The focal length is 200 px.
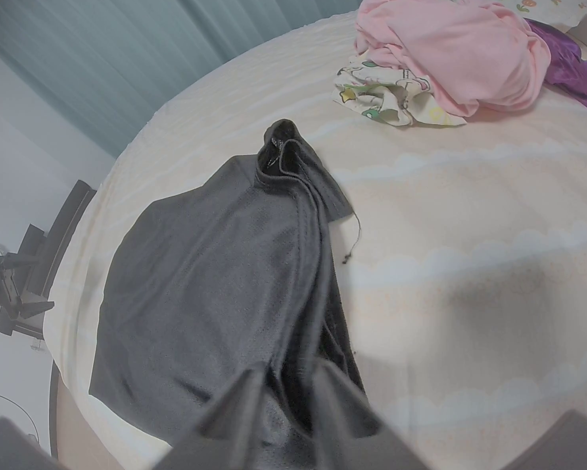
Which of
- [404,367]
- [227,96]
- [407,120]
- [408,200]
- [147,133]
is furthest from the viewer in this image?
[147,133]

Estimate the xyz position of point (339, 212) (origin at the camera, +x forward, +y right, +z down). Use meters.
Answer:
(0.148, 0.033, -0.017)

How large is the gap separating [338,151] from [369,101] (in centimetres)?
7.1

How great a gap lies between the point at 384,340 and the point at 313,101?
0.270 metres

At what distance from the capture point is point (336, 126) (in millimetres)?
196

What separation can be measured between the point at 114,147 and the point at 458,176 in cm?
268.2

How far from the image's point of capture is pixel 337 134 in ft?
0.615

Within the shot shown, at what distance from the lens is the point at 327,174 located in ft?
0.546

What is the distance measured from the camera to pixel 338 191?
0.153 metres

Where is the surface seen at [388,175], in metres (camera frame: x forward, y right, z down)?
(0.143, 0.070, -0.044)

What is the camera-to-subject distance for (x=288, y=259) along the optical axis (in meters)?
0.153

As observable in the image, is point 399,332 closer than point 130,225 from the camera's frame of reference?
Yes

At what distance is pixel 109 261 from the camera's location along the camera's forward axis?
0.285 meters

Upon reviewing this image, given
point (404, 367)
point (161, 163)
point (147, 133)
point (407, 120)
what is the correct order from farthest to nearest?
point (147, 133) > point (161, 163) > point (407, 120) > point (404, 367)

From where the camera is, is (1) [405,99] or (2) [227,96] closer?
(1) [405,99]

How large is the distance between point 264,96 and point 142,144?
25.03 inches

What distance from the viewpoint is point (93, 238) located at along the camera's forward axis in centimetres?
40.1

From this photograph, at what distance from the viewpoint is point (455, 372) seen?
0.072 meters

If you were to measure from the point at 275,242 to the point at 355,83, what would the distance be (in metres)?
0.176

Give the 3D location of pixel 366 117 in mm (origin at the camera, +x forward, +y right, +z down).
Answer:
(185, 72, -116)

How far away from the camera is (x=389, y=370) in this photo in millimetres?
85

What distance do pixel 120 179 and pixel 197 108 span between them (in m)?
0.355

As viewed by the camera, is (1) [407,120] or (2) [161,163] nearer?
(1) [407,120]
